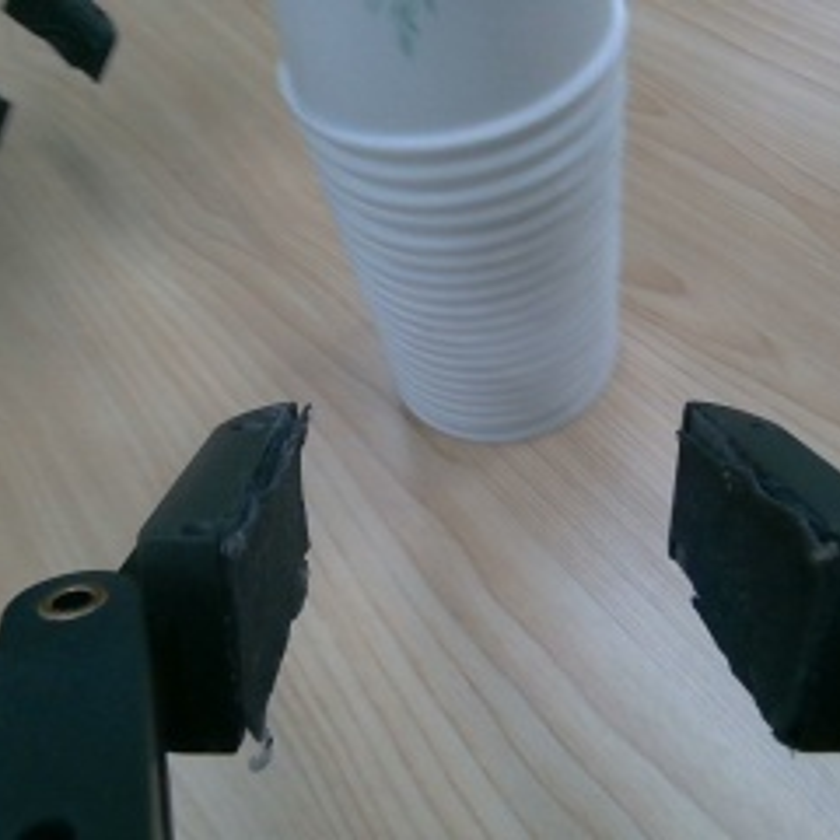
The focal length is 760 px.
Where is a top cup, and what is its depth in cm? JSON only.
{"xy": [421, 75], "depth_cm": 13.3}
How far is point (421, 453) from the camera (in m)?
0.23
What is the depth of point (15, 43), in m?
0.42
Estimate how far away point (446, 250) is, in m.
0.16
